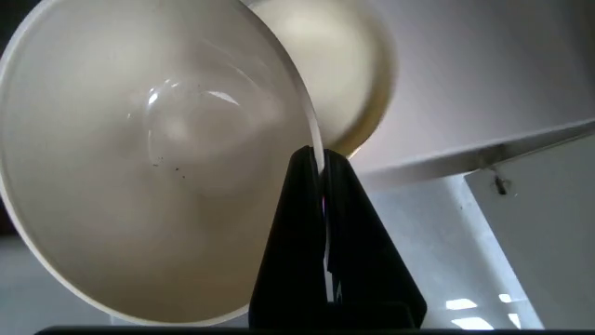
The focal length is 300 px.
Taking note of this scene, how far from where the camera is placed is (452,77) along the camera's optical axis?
225 mm

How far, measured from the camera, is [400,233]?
61.0cm

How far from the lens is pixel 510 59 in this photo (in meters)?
0.218

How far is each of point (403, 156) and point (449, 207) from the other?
0.435m

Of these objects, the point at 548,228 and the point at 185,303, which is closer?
the point at 185,303

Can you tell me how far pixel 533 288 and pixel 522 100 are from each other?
0.345 meters

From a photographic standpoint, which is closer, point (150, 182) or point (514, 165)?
point (150, 182)

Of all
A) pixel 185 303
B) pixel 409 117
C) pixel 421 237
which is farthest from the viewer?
pixel 421 237

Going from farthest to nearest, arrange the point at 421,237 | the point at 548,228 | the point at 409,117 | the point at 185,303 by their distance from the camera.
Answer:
the point at 421,237 → the point at 548,228 → the point at 409,117 → the point at 185,303

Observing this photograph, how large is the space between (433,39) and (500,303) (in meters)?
0.561

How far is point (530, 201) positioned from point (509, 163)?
0.049m

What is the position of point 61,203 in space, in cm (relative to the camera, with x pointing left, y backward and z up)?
(13.4, -17.2, -2.0)

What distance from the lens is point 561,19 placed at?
0.213 meters

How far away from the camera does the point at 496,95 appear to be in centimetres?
21.7

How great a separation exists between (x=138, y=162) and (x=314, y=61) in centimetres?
15.4

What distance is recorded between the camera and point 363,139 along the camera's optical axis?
0.779 ft

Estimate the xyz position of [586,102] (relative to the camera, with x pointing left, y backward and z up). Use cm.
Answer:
(-19.8, -20.6, 4.4)

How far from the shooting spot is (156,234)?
0.193 m

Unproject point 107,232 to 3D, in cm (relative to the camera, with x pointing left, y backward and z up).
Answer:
(11.4, -18.2, -3.9)

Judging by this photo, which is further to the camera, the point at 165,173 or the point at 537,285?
the point at 537,285

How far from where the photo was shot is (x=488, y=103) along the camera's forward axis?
8.59 inches

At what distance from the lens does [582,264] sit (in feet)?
0.928

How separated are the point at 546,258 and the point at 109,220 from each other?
44.3 cm
